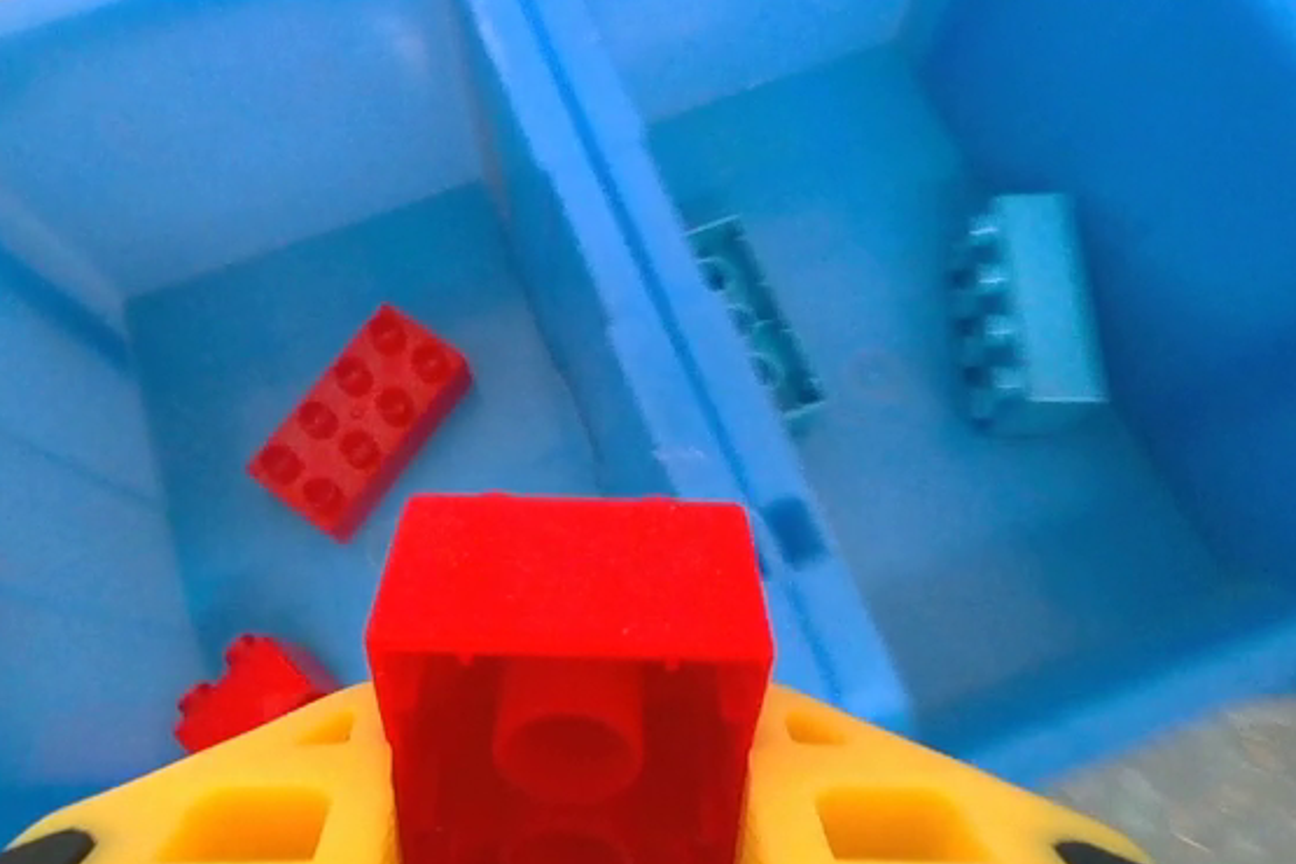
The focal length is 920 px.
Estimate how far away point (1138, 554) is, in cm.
25.9
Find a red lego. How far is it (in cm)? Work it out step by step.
Location: (570, 650)
Opposite edges: (386, 725), (753, 725)
Span in pixels = 753 − 386 = 367 px
Actual span ≈ 2.7 cm
Depth = focal length × actual span / span in pixels = 920 × 2.7 / 367 = 6.8 cm
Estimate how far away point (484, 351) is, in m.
0.29
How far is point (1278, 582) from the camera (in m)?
0.24
